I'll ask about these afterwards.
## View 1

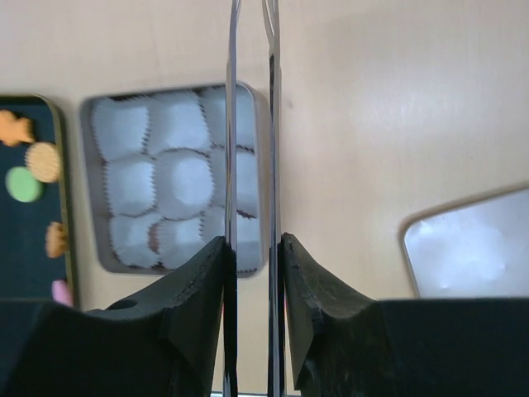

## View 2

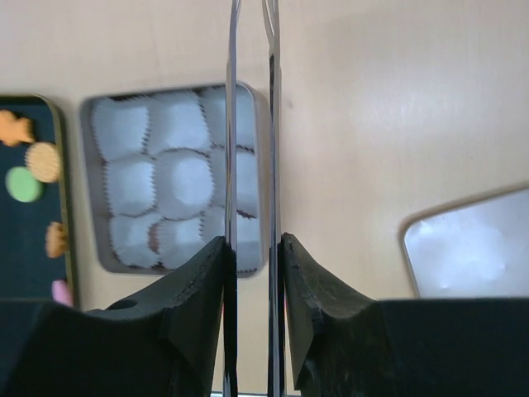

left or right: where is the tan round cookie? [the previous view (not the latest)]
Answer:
left
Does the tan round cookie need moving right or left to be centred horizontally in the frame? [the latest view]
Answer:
right
